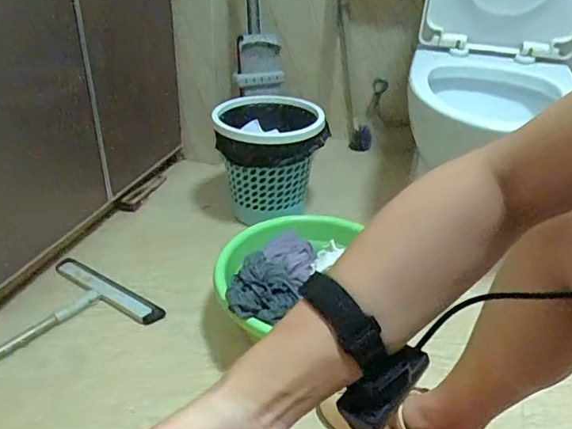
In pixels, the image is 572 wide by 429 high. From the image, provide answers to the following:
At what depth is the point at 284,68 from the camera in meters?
1.289

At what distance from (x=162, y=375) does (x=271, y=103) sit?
27.76 inches

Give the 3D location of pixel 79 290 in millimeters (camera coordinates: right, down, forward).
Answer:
(-426, 158, 996)

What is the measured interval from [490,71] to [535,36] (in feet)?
0.407

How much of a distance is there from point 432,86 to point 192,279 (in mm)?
684

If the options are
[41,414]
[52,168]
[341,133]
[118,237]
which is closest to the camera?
[41,414]

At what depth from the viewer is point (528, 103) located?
1115mm

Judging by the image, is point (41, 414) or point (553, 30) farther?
point (553, 30)

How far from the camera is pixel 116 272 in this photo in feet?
3.320

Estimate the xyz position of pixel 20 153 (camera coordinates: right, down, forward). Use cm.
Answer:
(-52.2, -11.9, 94.6)

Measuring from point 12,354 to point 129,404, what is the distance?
25.1 centimetres

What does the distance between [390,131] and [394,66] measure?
21.4 centimetres

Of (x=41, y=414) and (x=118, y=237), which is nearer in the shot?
(x=41, y=414)

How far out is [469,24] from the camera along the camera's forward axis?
1.148 meters

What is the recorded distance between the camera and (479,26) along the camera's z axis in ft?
3.771

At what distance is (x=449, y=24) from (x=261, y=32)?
46.5 cm

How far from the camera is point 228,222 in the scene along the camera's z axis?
3.921 feet

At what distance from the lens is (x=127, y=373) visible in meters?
0.830

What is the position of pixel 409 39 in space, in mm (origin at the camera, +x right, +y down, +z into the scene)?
(364, -518, 1428)

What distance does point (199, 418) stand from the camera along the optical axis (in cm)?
26.7

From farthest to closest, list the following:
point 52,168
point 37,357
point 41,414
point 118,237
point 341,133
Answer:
point 341,133 > point 118,237 > point 52,168 > point 37,357 > point 41,414

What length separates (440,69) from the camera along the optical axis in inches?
43.54

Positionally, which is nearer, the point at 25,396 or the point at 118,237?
the point at 25,396
